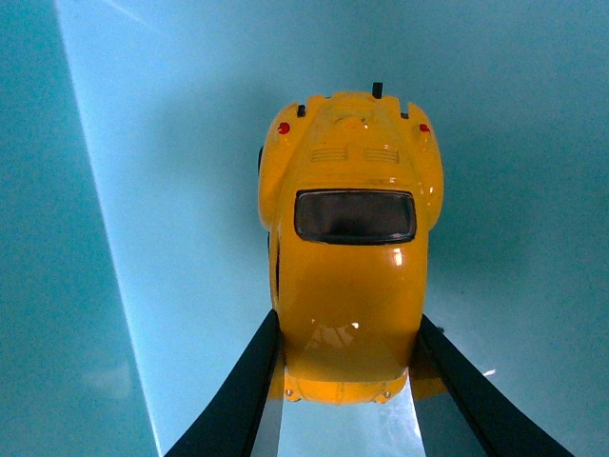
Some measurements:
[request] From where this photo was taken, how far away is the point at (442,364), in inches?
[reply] 3.0 inches
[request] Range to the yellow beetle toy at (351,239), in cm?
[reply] 8.1 centimeters
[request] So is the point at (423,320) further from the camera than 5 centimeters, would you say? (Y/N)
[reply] Y
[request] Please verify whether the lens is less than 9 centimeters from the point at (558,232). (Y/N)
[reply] N
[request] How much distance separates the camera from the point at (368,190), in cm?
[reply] 8.1 centimeters
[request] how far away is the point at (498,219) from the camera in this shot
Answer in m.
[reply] 0.132 meters
